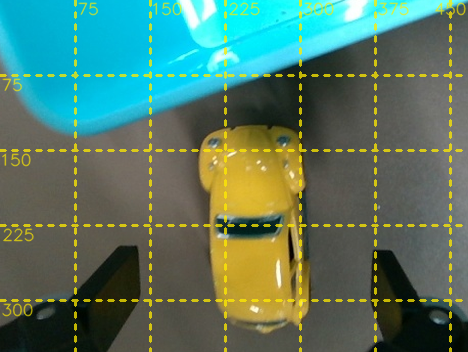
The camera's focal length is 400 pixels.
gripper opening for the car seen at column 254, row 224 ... 45 millimetres
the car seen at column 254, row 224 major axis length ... 93 millimetres
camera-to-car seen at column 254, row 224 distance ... 168 millimetres
